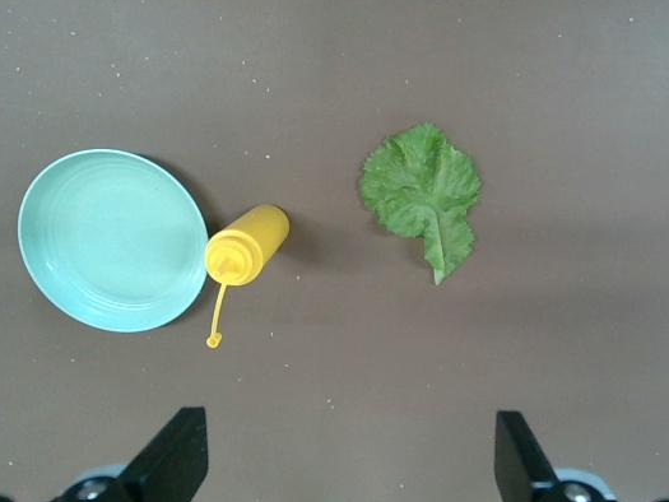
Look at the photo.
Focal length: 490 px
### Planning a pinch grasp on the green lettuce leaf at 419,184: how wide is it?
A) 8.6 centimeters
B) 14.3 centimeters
B

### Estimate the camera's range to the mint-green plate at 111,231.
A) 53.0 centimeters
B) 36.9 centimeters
A

